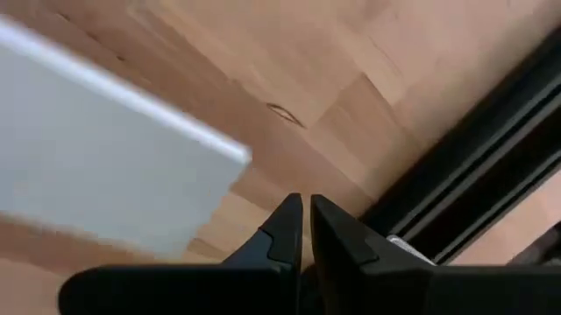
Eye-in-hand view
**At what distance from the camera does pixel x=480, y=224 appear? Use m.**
0.191 meters

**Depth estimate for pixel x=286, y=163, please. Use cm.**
15.0 centimeters

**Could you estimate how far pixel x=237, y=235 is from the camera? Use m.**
0.163 meters

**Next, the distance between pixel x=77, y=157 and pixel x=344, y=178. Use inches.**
5.2 inches

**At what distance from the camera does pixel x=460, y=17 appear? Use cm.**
13.9 centimeters

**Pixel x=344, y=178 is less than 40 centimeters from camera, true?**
yep

